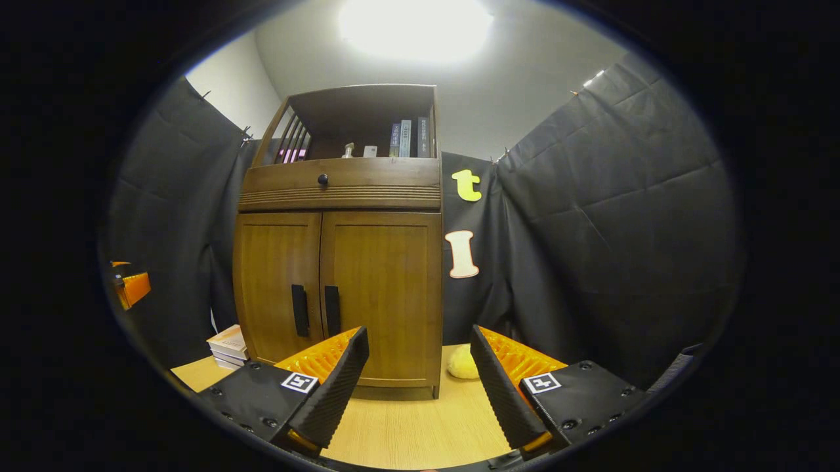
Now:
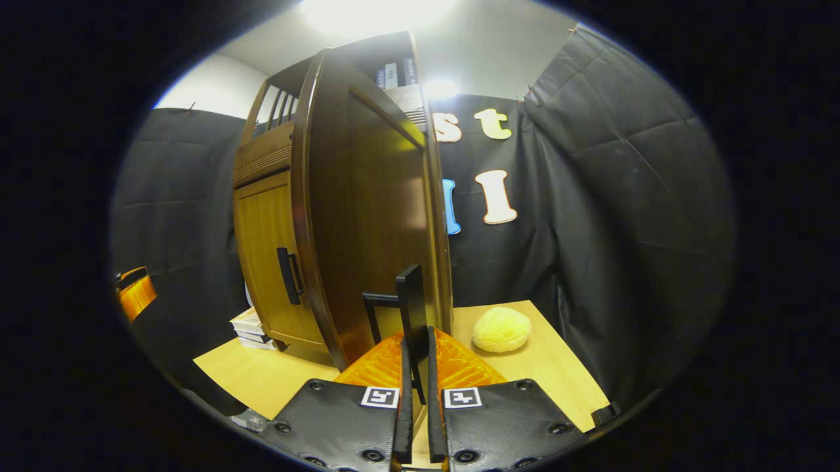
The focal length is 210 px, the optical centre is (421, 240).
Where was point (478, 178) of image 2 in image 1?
[447, 237]
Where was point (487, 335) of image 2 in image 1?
[463, 365]
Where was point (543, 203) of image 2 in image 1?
[501, 262]
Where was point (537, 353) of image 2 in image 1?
hidden
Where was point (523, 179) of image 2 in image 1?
[486, 240]
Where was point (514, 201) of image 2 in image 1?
[477, 259]
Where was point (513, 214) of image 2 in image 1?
[475, 270]
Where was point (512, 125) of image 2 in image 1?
[483, 188]
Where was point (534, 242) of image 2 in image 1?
[491, 295]
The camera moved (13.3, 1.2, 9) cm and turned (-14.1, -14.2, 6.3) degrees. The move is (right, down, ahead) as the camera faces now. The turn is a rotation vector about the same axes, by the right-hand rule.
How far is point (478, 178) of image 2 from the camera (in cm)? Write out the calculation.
Match in image 1: (447, 237)
Lens distortion: too large to triangulate
Depth by eye: about 112.0 cm
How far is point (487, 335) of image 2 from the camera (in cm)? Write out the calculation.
Match in image 1: (463, 365)
Lens distortion: too large to triangulate
Depth by eye: about 53.5 cm
